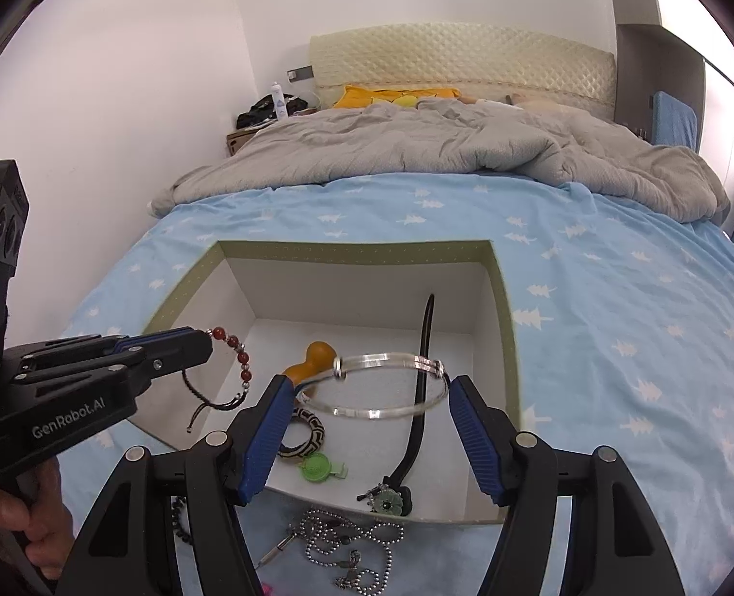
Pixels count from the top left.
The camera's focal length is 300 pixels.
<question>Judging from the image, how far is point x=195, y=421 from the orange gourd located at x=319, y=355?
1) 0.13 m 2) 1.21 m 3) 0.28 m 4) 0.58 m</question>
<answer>1</answer>
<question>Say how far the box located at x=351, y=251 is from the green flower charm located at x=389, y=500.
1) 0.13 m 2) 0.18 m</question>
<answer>2</answer>
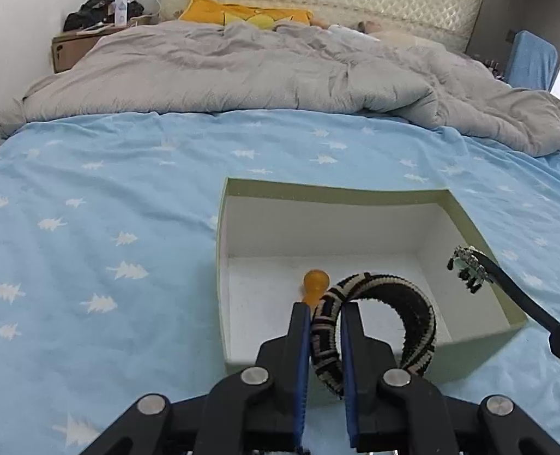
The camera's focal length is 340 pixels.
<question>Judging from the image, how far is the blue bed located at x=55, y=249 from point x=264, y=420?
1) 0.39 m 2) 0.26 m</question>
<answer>1</answer>
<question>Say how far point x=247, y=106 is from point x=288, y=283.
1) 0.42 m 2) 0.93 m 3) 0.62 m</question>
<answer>1</answer>
